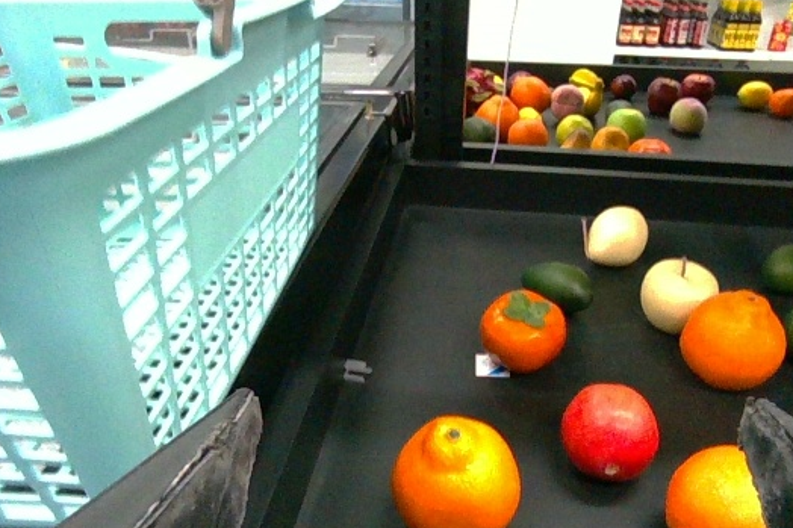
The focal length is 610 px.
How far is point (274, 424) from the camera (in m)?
0.467
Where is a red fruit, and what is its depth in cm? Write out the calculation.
Pixel: (612, 431)
Endpoints: (560, 432), (660, 432)
Size in pixels = 660 − 560 = 100 px
Real size ≈ 8.3 cm
Distance from the camera = focal length × real size ÷ size in pixels = 610 × 8.3 ÷ 100 = 50.6 cm
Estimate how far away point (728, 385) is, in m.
0.604
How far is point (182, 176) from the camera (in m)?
0.261
